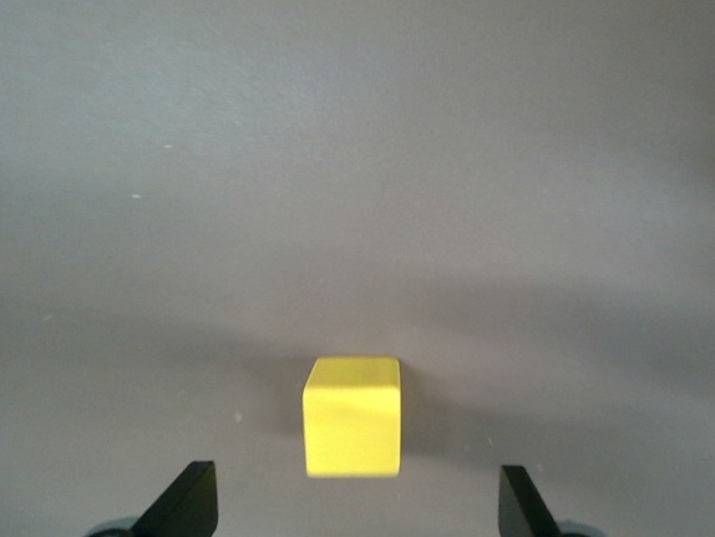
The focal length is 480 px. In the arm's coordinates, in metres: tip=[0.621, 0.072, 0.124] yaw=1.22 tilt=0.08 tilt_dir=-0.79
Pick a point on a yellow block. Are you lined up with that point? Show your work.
Yellow block: at (350, 395)
Spot straight below the gripper: (376, 390)
Gap right in the picture ≈ -0.012 m
Gap up in the picture ≈ -0.001 m
Picture right, in the arm's axes = (cos(yaw), sin(yaw)) = (cos(1.22), sin(1.22)) = (0.344, 0.939)
Picture up, in the arm's axes = (-sin(yaw), cos(yaw)) = (-0.939, 0.344)
Move = gap right * picture right + gap up * picture up = -0.012 * (0.344, 0.939) + (-0.001) * (-0.939, 0.344) = (-0.003, -0.012) m
New position = tip + move = (0.621, 0.072) + (-0.003, -0.012) = (0.618, 0.060) m
Distance to move = sqrt((-0.003)^2 + (-0.012)^2) = 0.012 m
Lined up (within 0.02 m)? 0.012 < 0.02, so yes
